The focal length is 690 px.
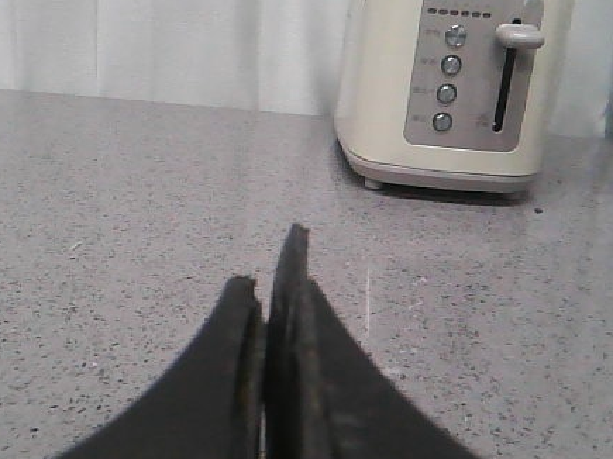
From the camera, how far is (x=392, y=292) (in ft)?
1.247

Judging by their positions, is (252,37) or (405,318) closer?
(405,318)

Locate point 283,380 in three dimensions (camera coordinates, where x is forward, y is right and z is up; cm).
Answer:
(10.5, -0.3, -2.2)

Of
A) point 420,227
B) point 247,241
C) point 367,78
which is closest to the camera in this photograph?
point 247,241

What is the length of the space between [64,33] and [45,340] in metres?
0.519

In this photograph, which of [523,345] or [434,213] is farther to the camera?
[434,213]

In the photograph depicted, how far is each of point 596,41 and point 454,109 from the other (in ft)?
1.103

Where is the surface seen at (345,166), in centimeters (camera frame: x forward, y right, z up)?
(59.6, 3.4, 5.4)

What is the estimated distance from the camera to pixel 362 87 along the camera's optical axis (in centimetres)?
51.3

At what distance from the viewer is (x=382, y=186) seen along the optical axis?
54.0 centimetres

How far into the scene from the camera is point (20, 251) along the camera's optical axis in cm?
38.6

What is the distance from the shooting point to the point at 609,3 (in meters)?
0.721

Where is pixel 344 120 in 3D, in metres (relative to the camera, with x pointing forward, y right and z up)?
(0.568, 0.032, 0.090)

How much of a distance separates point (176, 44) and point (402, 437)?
28.18 inches

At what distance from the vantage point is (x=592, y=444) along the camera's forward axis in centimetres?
27.8

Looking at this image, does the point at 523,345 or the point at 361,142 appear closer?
the point at 523,345

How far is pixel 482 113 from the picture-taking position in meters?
0.496

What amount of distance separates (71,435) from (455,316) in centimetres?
19.6

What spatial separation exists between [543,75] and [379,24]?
4.76 inches

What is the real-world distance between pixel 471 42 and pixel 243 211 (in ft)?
0.645

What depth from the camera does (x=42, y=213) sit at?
1.445 ft

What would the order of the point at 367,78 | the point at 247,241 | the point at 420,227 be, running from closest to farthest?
the point at 247,241 < the point at 420,227 < the point at 367,78

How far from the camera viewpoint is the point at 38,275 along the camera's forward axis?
36.1cm
